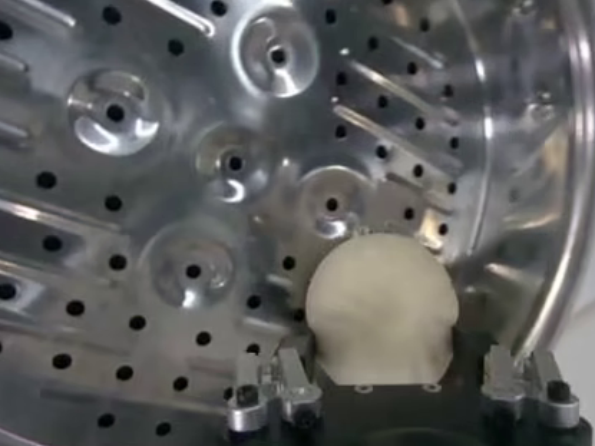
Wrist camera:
**What's the camera's distance to the spot at <465, 278>?**
The camera is 0.250 metres from the spot at <465, 278>.

**How much more depth does the spot at <364, 145> have than the tray at <119, 177>?**
Depth difference is 0.032 metres.

**What's the distance to the spot at <519, 218> from the camera position?**
About 0.233 metres from the camera.

**Identify the one closer to the camera: the spot at <171, 135> or the spot at <588, 367>.**
the spot at <171, 135>

